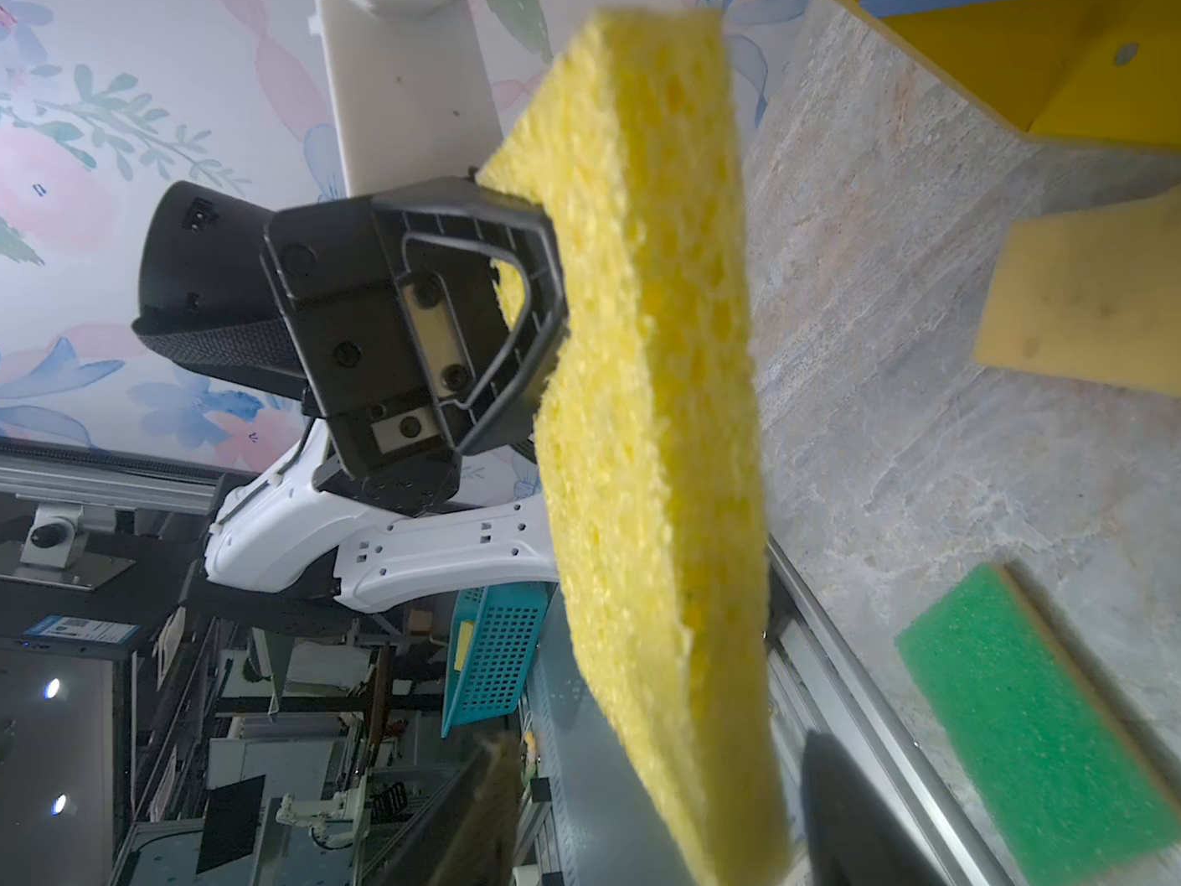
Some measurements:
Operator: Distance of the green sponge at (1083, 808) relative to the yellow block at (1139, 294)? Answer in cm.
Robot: 19.5
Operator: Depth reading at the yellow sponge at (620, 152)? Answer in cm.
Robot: 7.0
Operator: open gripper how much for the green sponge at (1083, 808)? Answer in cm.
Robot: 6.9
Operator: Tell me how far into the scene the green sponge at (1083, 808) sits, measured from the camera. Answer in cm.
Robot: 23.0
